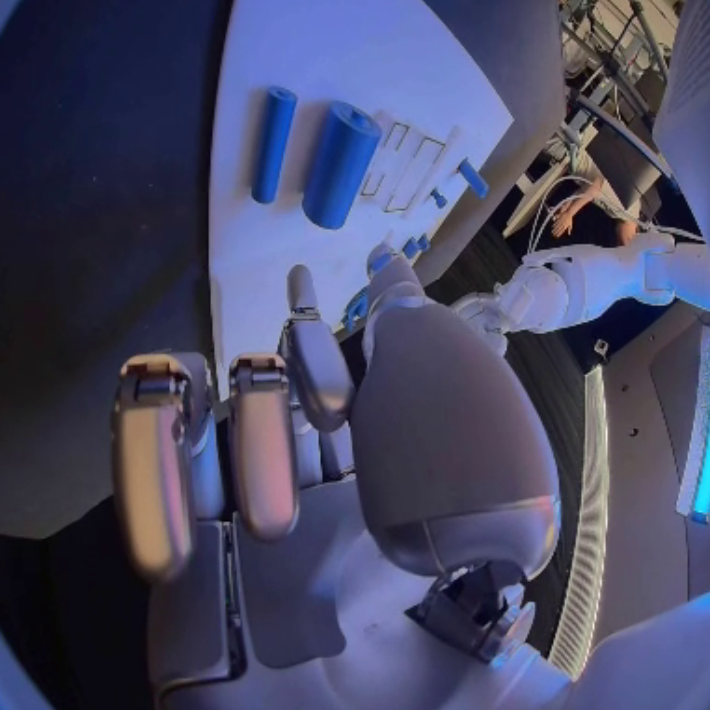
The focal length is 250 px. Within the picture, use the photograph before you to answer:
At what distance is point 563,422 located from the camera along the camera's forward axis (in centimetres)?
165.0

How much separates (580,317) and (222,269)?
50.4 cm

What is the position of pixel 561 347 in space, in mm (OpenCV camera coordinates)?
(2214, -25, 2150)

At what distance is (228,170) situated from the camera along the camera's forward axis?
107 millimetres

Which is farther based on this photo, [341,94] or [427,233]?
[427,233]

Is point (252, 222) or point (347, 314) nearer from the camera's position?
point (252, 222)

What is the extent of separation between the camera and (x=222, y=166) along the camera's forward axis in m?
0.103

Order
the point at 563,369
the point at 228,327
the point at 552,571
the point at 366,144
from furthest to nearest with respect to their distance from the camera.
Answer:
1. the point at 563,369
2. the point at 552,571
3. the point at 228,327
4. the point at 366,144

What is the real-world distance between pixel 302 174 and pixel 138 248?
0.346ft

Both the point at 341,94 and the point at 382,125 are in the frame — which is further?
the point at 382,125

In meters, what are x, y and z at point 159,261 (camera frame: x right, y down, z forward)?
(-0.116, -0.042, 0.118)

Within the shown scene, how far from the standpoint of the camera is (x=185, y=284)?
0.145 metres

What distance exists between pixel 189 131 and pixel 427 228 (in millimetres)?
339

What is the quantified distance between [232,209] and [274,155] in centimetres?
4.3

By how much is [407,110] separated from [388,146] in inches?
1.20

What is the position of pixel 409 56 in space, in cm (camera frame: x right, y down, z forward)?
(3.4, -14.9, 11.1)

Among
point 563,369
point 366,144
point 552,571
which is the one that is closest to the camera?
point 366,144

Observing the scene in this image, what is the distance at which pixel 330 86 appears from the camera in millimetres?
104

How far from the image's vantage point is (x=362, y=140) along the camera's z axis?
0.364ft

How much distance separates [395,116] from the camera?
13.6cm

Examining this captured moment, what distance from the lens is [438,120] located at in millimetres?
176

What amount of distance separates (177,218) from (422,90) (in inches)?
7.00

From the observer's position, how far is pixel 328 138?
0.114 meters
